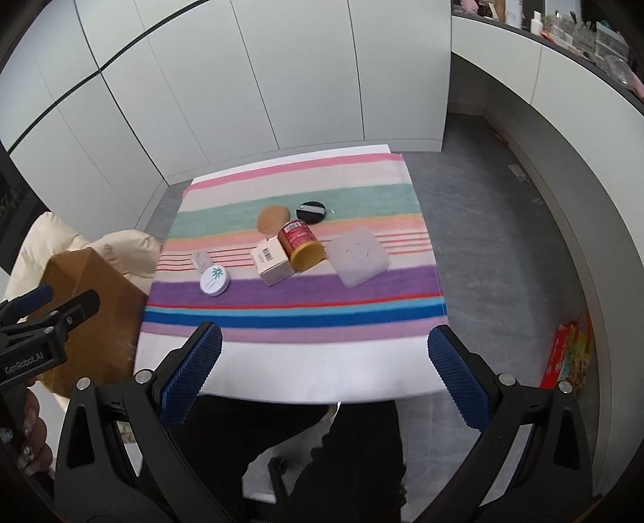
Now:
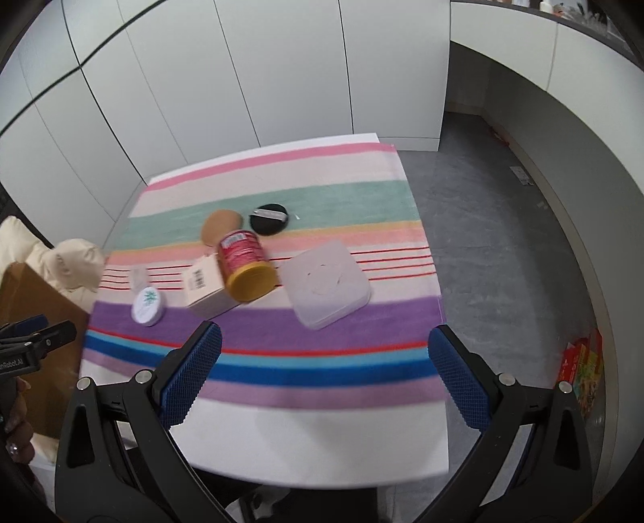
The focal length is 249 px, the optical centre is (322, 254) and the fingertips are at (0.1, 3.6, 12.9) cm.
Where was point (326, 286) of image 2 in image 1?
[359, 258]
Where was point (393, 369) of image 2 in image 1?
[405, 311]
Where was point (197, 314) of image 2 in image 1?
[264, 281]
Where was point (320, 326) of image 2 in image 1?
[355, 284]
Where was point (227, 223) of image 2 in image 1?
[280, 215]
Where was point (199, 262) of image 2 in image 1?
[263, 243]
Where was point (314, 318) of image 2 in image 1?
[351, 279]
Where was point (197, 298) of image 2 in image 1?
[267, 268]
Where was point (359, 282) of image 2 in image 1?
[380, 255]
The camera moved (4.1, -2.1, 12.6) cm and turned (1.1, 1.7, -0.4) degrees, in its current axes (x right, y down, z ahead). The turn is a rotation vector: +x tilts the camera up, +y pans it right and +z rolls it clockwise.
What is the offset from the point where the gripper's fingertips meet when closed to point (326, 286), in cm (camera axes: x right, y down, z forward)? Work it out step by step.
Match in image 1: (359, 258)
Lens distortion: small
With the camera's turn undone = (359, 258) rotated by (-1.1, -1.7, 0.4) degrees = (351, 263)
Parallax in x = 351 − 326 = 25 px
Pixels from centre = 351 − 322 = 29 px
Depth = (focal length × move right − pixels from centre × move ahead) ÷ parallax = (249 × 4.1 − 29 × 12.6) ÷ 25 = (1020.9 − 365.4) ÷ 25 = 655.5 ÷ 25 = 26.2 cm
Right of the camera = (x − centre x) × depth ÷ focal length = (326 − 322) × 26.2 ÷ 249 = 0.4 cm
Down from the camera = (y − centre y) × depth ÷ focal length = (286 − 254) × 26.2 ÷ 249 = 3.4 cm
Offset = (right, down, depth) − fingertips = (0.4, 3.4, 26.2) − (0.1, 3.6, 12.9) = (0.3, -0.2, 13.3) cm
Between the fingers? no
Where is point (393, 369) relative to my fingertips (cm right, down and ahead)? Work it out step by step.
Match in image 1: (405, 311)
Lens distortion: too large to triangulate
Depth ≈ 21.8 cm
Right of the camera ≈ 6.9 cm
Down from the camera ≈ 11.2 cm
Offset = (right, down, depth) − fingertips = (6.9, 11.2, 21.8) − (0.1, 3.6, 12.9) = (6.8, 7.6, 8.9) cm
Between the fingers? no
